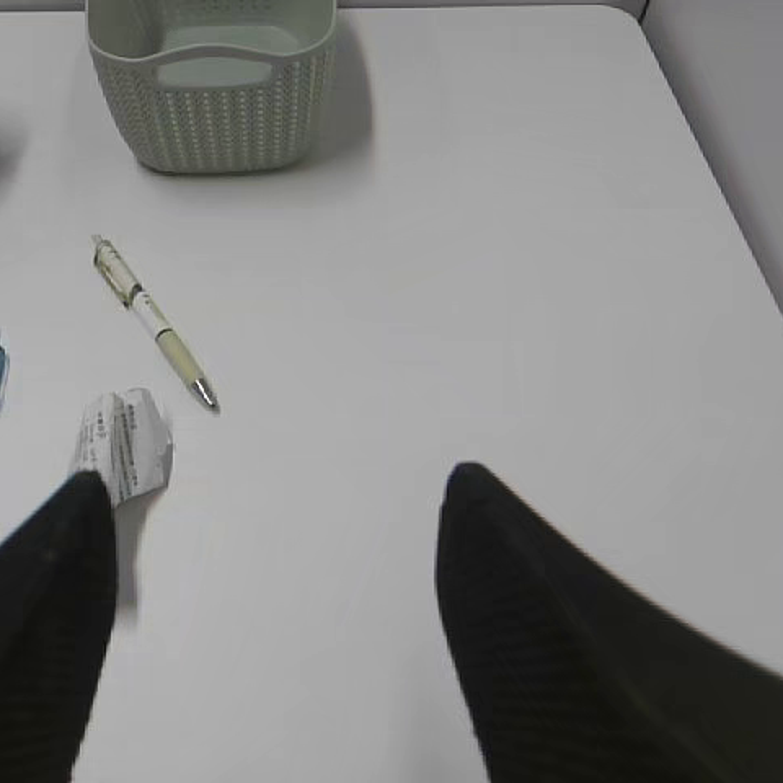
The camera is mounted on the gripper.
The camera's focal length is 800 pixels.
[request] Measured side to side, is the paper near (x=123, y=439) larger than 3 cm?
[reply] Yep
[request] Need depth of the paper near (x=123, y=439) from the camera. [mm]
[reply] 361 mm
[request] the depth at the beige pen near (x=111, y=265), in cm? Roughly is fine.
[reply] 46 cm
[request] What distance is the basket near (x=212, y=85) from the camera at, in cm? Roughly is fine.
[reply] 45 cm
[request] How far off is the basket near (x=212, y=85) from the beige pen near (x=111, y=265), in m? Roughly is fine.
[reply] 0.12 m
